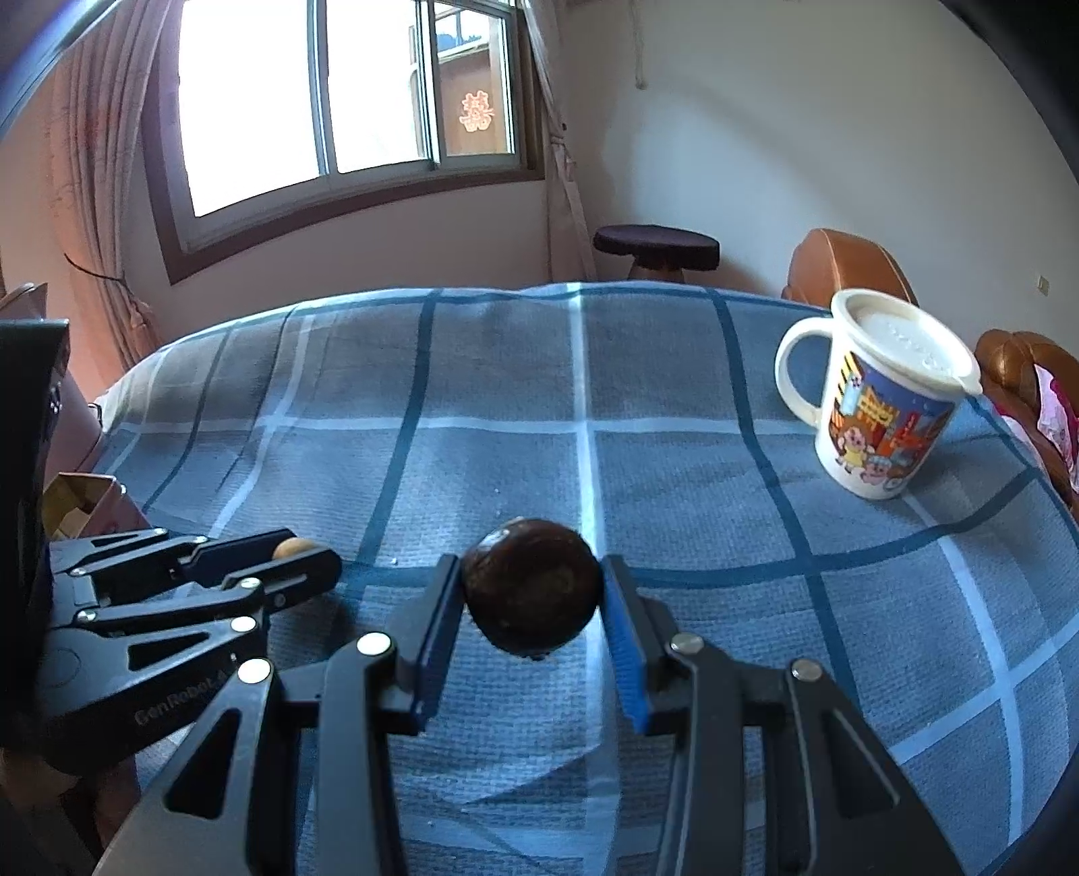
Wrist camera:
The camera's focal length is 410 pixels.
<question>The round brownish-yellow fruit @ (294,546) is the goal; which way does the red Chinese character sign move relative to the camera: farther or closer?</question>
<answer>closer</answer>
<question>Answer farther or closer: relative to the camera, which way must the dark brown round fruit @ (533,579) move to reach the round brownish-yellow fruit @ (294,546)?</question>
<answer>farther</answer>
<question>is the round brownish-yellow fruit @ (294,546) left or right of the dark brown round fruit @ (533,579) in this picture?</question>
<answer>left</answer>
<question>quick one: in the image, would the red Chinese character sign go down or up to get to the dark brown round fruit @ (533,579)?</question>
<answer>down</answer>
<question>In the image, should the red Chinese character sign move up or down to reach the round brownish-yellow fruit @ (294,546)?</question>
<answer>down</answer>
<question>Check this for me: is the dark brown round fruit @ (533,579) narrower than 0.9 inches?</question>
<answer>no</answer>
